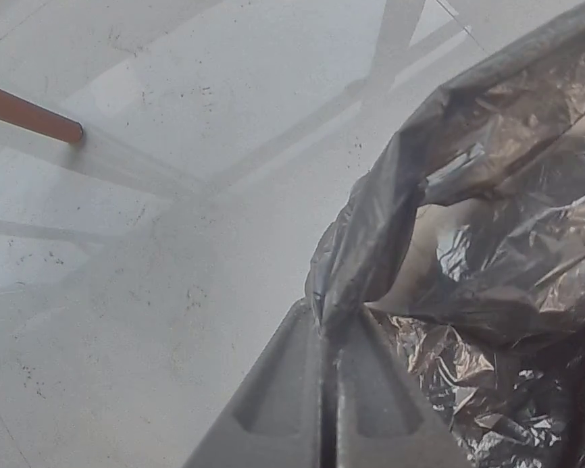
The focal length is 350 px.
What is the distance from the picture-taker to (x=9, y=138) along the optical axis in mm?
375

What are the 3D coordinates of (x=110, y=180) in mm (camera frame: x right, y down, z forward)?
(-201, -49, 364)

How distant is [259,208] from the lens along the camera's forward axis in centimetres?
35.3

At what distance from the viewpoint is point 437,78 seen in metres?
0.34

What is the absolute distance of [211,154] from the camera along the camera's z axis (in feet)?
1.17

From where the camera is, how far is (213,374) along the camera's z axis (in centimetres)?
36.4

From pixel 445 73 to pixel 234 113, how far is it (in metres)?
0.24

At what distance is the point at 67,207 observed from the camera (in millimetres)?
369

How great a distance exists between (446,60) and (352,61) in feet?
0.36

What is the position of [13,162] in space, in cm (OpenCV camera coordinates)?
(-35.5, -6.5, 37.4)

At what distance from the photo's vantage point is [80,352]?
1.218ft

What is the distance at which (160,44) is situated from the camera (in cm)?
35.7

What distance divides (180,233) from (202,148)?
0.296 feet

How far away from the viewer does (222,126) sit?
0.35 m

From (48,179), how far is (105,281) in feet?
0.46

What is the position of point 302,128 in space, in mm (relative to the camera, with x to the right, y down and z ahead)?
(10, -107, 348)

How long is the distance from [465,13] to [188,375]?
51.5 centimetres

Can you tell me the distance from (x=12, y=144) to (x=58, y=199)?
0.368 feet
